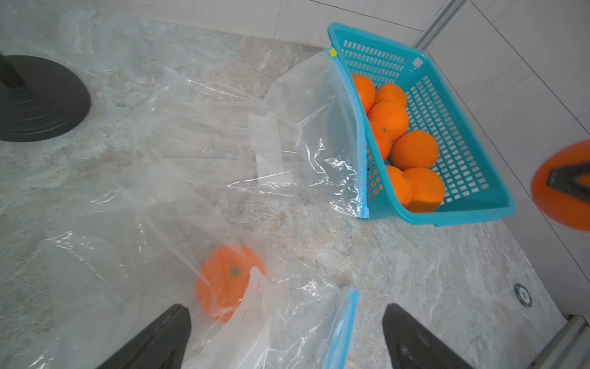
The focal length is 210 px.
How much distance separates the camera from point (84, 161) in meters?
0.242

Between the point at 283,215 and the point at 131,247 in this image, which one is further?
the point at 283,215

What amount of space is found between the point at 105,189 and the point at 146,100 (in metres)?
0.136

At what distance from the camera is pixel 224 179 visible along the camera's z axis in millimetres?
288

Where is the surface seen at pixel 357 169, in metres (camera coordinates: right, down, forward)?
(0.087, -0.023, 0.264)

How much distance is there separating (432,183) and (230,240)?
0.315m

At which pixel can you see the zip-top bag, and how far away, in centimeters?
[95,255], 21.0 centimeters

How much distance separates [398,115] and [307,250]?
0.284 m

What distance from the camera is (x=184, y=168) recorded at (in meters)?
0.276

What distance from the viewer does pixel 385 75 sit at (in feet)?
1.534

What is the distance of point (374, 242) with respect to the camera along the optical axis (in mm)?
334

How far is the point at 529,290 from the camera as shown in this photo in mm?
414

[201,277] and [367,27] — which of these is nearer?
[201,277]

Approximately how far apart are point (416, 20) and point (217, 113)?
2.009 ft

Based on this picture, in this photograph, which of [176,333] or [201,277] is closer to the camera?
[176,333]

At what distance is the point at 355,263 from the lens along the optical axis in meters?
0.306

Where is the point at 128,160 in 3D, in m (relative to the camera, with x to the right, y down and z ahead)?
(-0.202, -0.034, 0.258)

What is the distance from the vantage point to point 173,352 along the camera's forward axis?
8.0cm
